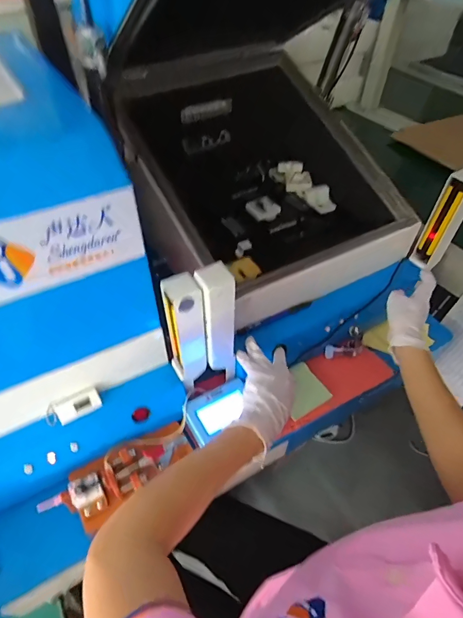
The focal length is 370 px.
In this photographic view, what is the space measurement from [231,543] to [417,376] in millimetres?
398

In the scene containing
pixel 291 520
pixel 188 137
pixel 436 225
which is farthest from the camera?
pixel 291 520

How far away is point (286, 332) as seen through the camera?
0.596 metres

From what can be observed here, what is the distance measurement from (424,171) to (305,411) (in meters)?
0.763

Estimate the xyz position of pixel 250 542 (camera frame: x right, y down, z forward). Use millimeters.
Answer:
(31, 390, 564)

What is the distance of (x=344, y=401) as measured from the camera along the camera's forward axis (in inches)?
23.01

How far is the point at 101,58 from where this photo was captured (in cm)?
49.6

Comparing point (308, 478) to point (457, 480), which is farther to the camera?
point (308, 478)

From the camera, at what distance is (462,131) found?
1.115m

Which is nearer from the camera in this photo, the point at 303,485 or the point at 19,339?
the point at 19,339

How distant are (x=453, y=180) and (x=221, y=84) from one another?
1.528 ft

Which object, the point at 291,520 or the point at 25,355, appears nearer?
the point at 25,355

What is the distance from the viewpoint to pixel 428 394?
0.500 metres

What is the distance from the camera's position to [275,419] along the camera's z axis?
453 millimetres

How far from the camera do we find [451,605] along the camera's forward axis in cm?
14.8

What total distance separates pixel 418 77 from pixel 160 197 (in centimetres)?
104.8

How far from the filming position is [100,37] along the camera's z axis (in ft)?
1.639

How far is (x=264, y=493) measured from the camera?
1046mm

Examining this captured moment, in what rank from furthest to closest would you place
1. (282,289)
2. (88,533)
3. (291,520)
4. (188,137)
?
(291,520) → (188,137) → (282,289) → (88,533)

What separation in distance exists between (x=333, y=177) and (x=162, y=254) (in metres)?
0.346

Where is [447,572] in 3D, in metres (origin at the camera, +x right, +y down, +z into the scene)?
(0.101, 0.124, 0.160)

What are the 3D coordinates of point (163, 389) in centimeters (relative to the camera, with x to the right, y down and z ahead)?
(-10.0, 12.1, 51.9)

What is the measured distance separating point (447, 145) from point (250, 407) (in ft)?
3.472
